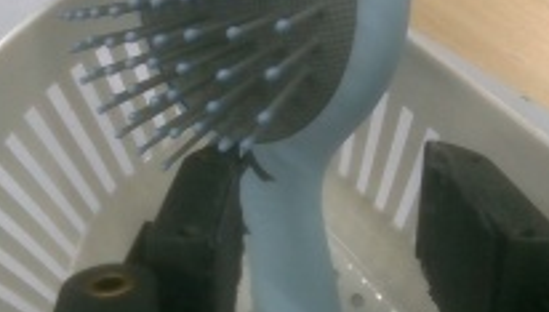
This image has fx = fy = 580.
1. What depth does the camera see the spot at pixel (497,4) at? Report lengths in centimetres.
30.0 cm
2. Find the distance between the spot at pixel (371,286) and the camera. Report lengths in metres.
0.197 m
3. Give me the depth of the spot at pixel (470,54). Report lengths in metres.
0.282 m
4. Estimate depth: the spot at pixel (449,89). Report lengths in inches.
4.7 in
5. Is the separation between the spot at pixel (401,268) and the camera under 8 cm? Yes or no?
No
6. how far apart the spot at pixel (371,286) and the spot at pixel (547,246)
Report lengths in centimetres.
13.0 cm
